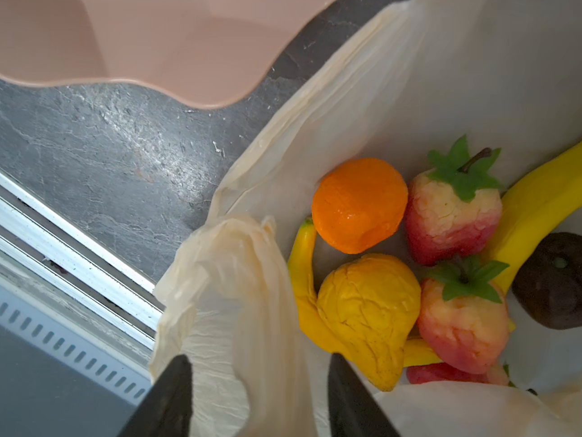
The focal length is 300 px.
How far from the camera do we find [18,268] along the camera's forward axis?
22.8 centimetres

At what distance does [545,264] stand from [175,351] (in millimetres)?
245

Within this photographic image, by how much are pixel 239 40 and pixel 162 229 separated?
0.471ft

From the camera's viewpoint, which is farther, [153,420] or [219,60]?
[219,60]

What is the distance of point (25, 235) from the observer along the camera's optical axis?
8.56 inches

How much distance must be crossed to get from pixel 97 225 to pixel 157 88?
138mm

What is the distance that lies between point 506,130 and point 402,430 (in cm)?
20.0

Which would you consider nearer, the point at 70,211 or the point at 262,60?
the point at 262,60

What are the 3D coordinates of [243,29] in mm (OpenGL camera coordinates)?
(-23, 83, -137)

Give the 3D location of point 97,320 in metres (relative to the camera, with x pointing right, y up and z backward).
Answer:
(-0.170, -0.084, -0.254)

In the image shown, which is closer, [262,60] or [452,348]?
[262,60]

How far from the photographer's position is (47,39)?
0.126 metres

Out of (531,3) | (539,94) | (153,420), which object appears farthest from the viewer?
(539,94)

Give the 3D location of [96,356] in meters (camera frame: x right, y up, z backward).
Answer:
(-0.182, -0.120, -0.269)

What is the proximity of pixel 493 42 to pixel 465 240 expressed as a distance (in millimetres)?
112

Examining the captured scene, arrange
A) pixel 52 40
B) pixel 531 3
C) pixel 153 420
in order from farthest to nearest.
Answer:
pixel 531 3 > pixel 52 40 > pixel 153 420

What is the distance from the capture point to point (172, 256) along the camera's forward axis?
234 mm

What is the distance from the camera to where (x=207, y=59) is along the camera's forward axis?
0.134 metres

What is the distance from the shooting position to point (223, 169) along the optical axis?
0.686 ft

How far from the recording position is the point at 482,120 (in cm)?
20.9

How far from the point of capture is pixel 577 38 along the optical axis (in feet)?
0.637

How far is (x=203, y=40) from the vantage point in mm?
140

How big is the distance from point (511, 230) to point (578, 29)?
11.6cm
